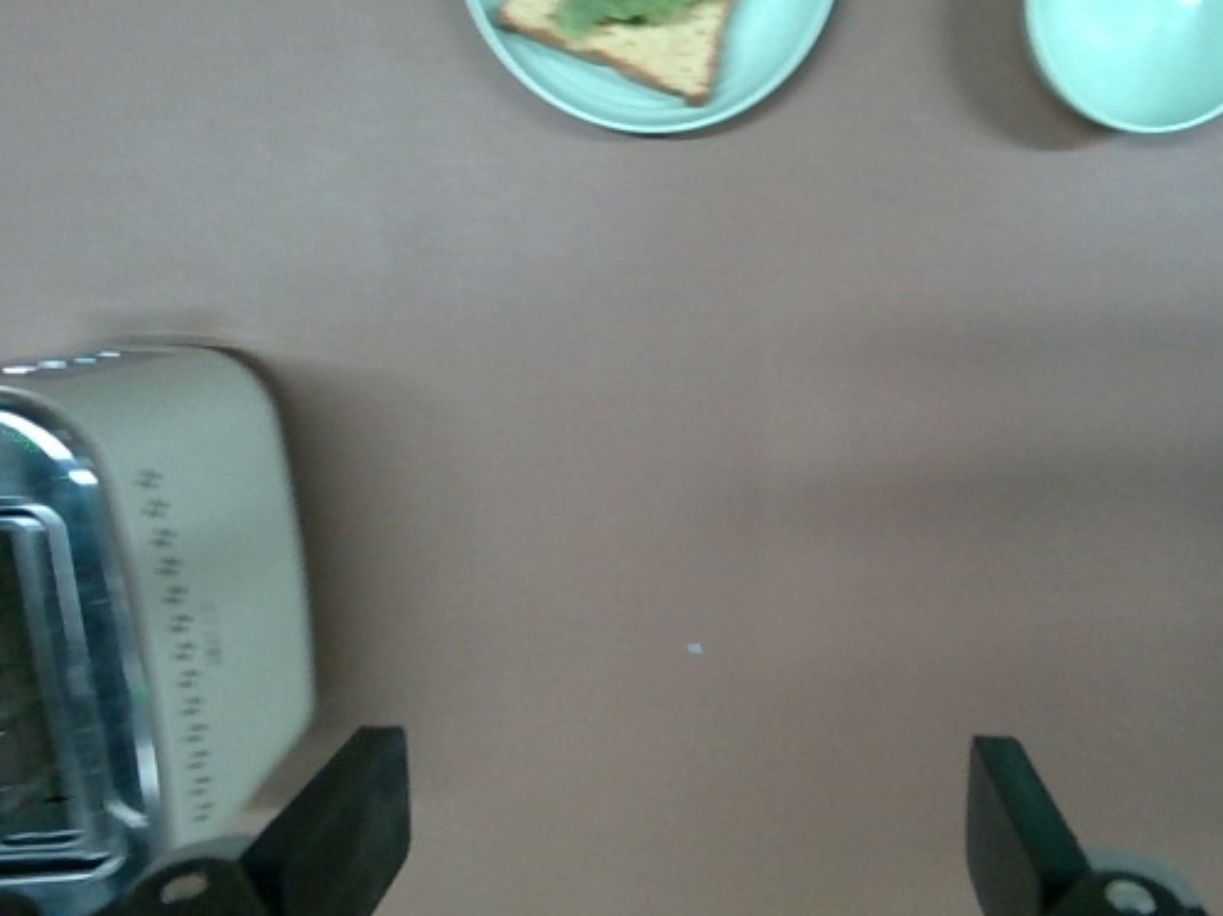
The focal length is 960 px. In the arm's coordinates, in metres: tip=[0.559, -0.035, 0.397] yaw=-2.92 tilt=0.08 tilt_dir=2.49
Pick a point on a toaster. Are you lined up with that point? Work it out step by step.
Toaster: at (133, 615)
Spot straight below the gripper: (698, 435)
Offset right in the picture ≈ -0.232 m
Offset up in the picture ≈ -0.043 m
Picture right, in the arm's axes = (cos(yaw), sin(yaw)) = (cos(-2.92), sin(-2.92)) = (-0.976, -0.220)
Picture up, in the arm's axes = (-sin(yaw), cos(yaw)) = (0.220, -0.976)
Move = offset right × picture right + offset up × picture up = -0.232 × (-0.976, -0.220) + (-0.043) × (0.220, -0.976) = (0.217, 0.093) m
New position = tip + move = (0.559, -0.035) + (0.217, 0.093) = (0.776, 0.058) m
Length of the move = √(0.217² + 0.093²) = 0.236 m
Lined up (within 0.02 m)? 0.236 ≥ 0.02, so no
